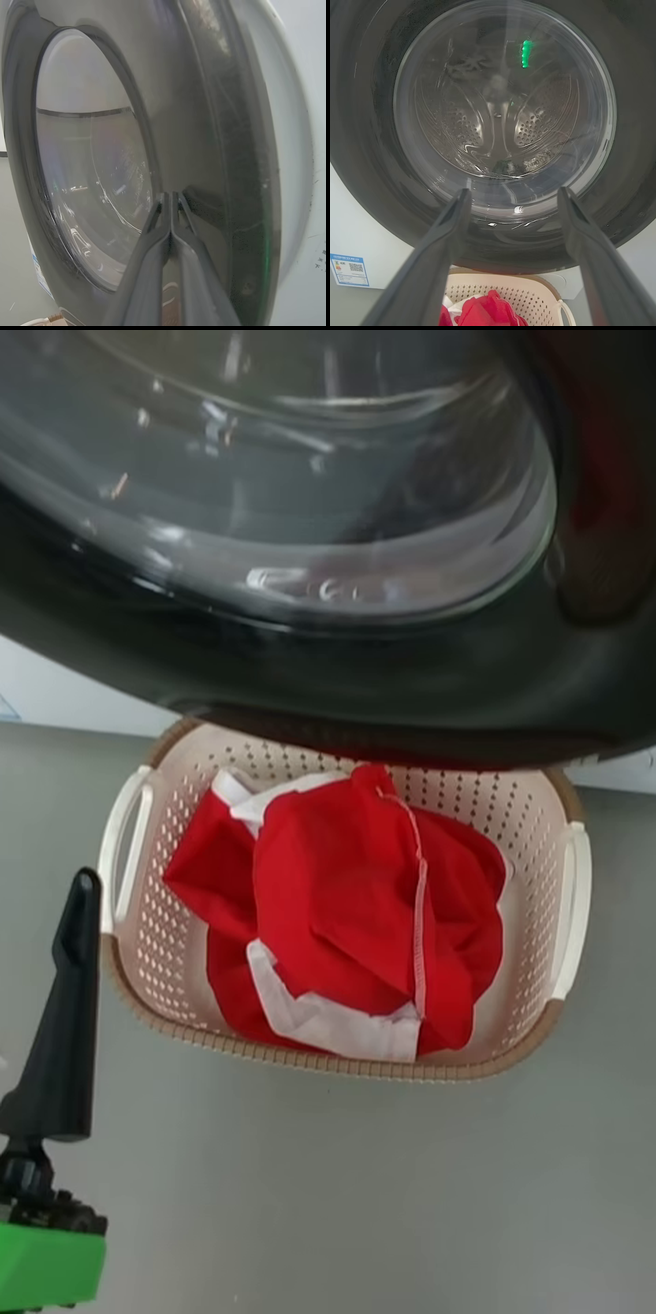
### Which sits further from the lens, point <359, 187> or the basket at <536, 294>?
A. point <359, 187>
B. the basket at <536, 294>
B. the basket at <536, 294>

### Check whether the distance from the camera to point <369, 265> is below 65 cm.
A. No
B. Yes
B. Yes

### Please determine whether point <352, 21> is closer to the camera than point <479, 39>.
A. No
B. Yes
B. Yes

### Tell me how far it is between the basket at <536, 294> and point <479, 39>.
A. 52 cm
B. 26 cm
A. 52 cm

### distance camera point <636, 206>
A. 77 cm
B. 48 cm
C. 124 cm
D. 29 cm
D. 29 cm

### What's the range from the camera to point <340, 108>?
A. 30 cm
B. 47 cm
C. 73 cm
A. 30 cm

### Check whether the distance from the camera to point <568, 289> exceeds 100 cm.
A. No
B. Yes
A. No

